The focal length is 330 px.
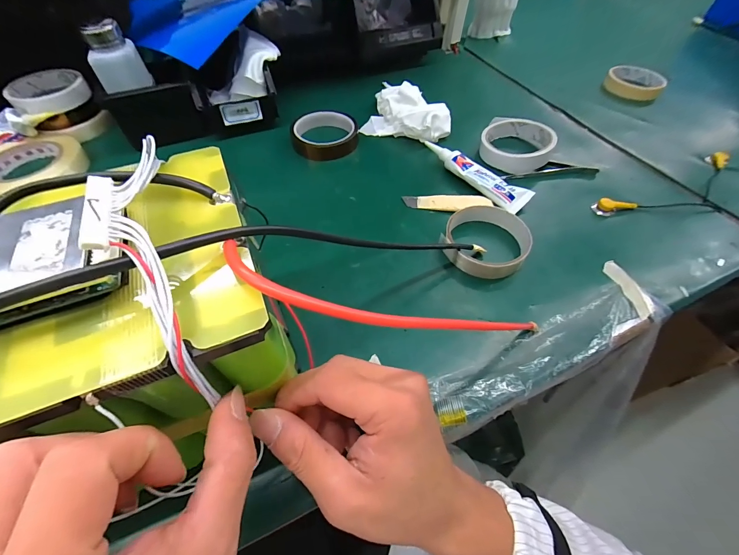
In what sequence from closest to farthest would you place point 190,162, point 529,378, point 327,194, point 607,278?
point 190,162, point 529,378, point 607,278, point 327,194

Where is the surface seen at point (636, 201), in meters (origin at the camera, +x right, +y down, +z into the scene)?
(0.293, -0.083, 0.359)

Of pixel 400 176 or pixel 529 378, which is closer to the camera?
pixel 529 378

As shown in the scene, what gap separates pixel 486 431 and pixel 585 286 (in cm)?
49.2

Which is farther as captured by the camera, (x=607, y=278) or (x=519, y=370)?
(x=607, y=278)

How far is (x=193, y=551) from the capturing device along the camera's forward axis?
0.12 metres

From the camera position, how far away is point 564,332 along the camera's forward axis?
266mm

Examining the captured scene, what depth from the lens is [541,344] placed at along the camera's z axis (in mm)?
261

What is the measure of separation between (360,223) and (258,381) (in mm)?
235

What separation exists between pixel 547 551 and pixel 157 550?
205 millimetres

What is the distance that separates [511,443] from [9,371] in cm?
75.4

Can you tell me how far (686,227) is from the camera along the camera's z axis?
343 millimetres

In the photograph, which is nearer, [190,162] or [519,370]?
[190,162]

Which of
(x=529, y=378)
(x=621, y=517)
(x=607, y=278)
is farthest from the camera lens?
(x=621, y=517)

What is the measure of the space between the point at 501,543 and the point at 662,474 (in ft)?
3.74

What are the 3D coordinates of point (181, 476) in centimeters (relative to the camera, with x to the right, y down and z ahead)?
(-7.5, 7.9, 13.0)

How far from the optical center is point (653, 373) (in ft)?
2.97

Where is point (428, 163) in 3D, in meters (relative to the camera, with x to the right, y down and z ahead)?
(0.078, -0.150, 0.432)

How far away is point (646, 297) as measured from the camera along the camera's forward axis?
30.1 cm

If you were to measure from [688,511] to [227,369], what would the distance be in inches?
53.28

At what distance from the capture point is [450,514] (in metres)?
0.17

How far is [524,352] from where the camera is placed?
0.26 m

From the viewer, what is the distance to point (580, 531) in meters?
0.23
